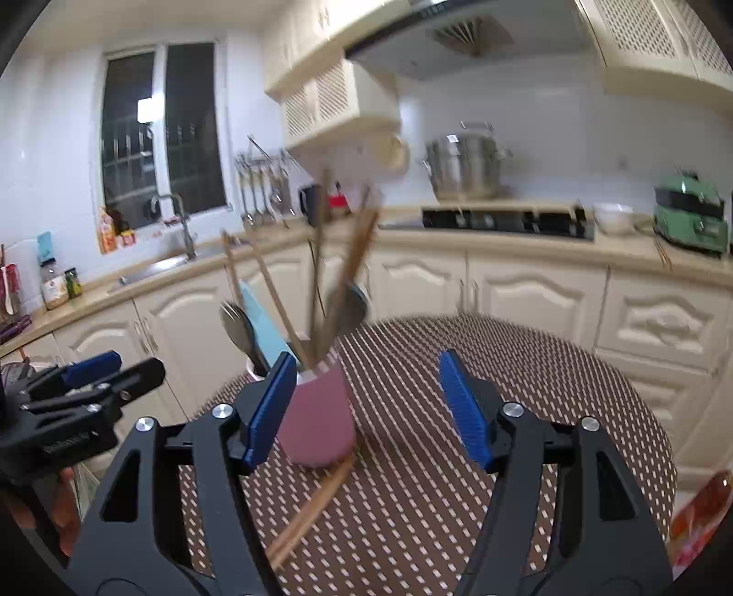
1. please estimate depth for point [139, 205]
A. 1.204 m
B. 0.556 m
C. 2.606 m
A
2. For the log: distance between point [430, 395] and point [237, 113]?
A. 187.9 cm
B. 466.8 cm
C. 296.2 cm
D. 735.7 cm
A
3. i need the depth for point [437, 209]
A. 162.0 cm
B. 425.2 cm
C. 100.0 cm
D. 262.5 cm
C
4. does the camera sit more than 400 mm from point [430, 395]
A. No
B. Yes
A
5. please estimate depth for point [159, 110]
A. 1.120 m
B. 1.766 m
A
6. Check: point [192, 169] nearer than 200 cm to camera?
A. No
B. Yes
B
